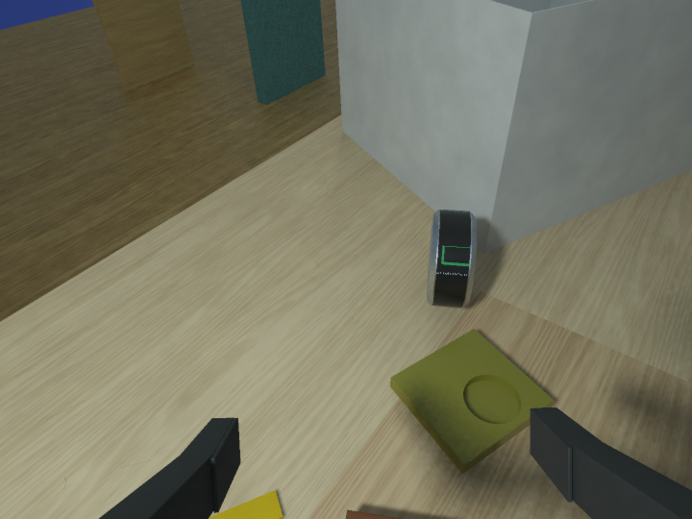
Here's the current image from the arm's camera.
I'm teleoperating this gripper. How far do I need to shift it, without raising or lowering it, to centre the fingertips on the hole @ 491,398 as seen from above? around 13.8 cm
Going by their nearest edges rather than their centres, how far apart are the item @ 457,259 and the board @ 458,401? around 2.0 cm
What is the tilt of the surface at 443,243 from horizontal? around 33°
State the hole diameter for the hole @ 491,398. around 4.1 cm
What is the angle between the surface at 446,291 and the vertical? around 1°
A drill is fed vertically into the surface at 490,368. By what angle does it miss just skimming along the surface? around 90°
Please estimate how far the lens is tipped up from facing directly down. around 49°
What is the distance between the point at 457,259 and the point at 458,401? around 10.7 cm
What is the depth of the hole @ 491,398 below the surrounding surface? around 0.8 cm
